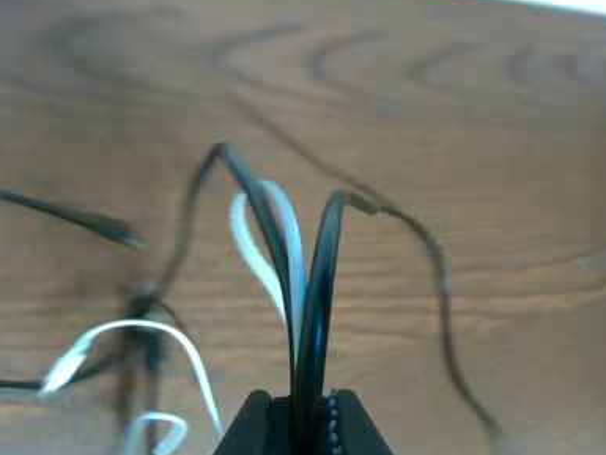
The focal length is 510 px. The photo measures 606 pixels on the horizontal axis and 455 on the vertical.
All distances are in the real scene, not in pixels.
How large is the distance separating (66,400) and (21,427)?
1.09 inches

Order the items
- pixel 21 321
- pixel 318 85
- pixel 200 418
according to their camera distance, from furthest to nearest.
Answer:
pixel 318 85 > pixel 200 418 > pixel 21 321

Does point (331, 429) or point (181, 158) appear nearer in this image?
point (331, 429)

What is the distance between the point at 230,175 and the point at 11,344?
7.28 inches

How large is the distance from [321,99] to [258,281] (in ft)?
0.557

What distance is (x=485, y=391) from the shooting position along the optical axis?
1.416ft

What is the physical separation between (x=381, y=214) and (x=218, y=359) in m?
0.183

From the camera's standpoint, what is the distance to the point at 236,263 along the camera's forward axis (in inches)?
14.81

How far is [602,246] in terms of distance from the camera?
534 mm

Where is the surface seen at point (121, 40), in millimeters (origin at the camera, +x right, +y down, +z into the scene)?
(-136, -141, 386)

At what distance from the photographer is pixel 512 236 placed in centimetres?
48.9

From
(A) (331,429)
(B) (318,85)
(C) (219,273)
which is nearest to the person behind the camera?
(A) (331,429)

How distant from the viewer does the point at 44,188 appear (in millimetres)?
338

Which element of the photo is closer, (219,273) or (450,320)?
(219,273)

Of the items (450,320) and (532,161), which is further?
(532,161)

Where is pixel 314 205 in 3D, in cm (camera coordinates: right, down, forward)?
(0.9, -1.8, 41.4)

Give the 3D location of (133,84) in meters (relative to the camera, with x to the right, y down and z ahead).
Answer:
(-0.126, -0.106, 0.381)

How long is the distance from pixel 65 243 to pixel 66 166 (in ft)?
0.176

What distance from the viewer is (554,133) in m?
0.552

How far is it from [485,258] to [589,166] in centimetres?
19.9

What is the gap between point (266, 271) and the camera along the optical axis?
38.3cm

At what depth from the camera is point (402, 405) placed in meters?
0.398

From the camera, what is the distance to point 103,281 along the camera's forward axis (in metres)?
0.337
